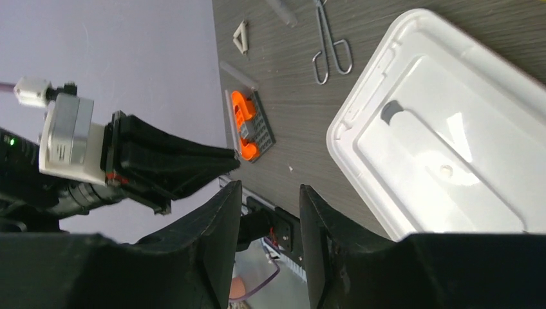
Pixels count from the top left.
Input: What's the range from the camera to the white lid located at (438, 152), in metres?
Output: About 0.296 meters
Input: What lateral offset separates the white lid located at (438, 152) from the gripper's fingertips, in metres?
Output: Right 0.178 meters
